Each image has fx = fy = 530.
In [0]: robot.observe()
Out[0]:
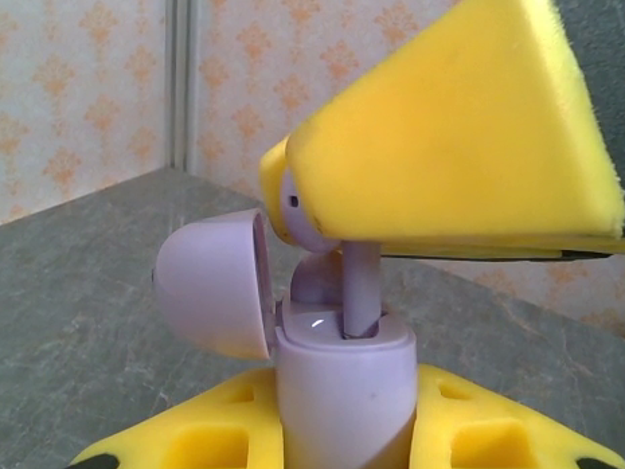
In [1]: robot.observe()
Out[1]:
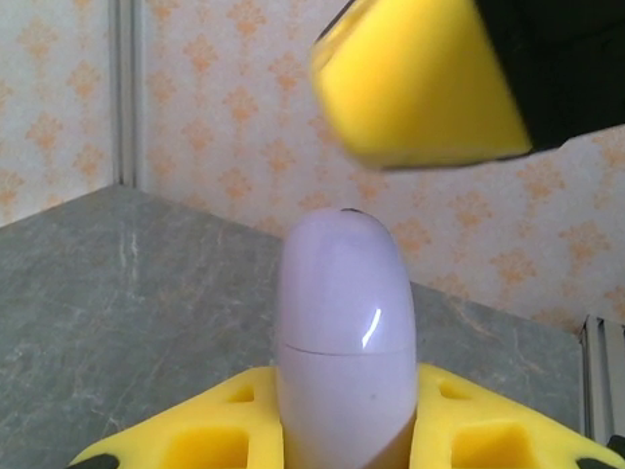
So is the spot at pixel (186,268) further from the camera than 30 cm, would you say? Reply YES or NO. YES.
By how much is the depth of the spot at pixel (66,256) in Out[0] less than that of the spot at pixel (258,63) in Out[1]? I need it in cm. 11.9
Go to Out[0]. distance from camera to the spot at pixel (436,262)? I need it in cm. 72.4
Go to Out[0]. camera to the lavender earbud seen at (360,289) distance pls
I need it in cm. 7.3
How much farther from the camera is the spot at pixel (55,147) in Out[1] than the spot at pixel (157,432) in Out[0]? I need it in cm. 69.3
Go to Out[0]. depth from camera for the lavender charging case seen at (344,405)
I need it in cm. 6.8
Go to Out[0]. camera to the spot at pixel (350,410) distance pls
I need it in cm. 6.8
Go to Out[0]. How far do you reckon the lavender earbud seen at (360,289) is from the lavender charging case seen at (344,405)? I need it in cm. 1.5
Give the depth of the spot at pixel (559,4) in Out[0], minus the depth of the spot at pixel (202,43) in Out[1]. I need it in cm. -69.8
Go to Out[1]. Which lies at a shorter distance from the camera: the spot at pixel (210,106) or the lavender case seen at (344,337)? lavender case seen at (344,337)
